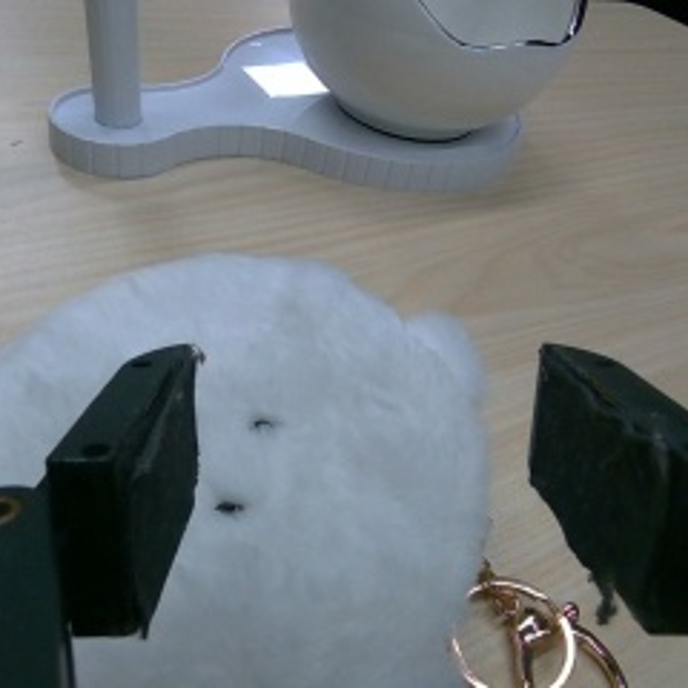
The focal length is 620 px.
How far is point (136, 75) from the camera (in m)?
0.259
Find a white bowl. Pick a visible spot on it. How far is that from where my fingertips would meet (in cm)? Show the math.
Where the fingertips would meet: at (367, 385), depth ≈ 11.4 cm
White bowl: at (431, 67), depth ≈ 25.3 cm
Ahead = object depth - fingertip depth = 25.3 - 11.4 = 13.9 cm
Right of the fingertips ≈ 3.8 cm
Down from the fingertips ≈ -12.1 cm
Distance = √(ahead² + right² + down²) = √(13.9² + 3.8² + (-12.1)²) = 18.8 cm
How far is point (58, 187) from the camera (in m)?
0.252
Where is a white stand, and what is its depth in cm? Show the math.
Location: (259, 110)
Edges: (93, 83), (507, 161)
Size in pixels = √((507 - 93)² + (161 - 83)²) = 421 px
Physical size ≈ 20.0 cm
Depth = focal length × physical size / size in pixels = 620 × 20.0 / 421 = 29.5 cm
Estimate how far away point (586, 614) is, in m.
0.160
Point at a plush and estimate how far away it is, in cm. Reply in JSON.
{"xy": [322, 580], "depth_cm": 13.9}
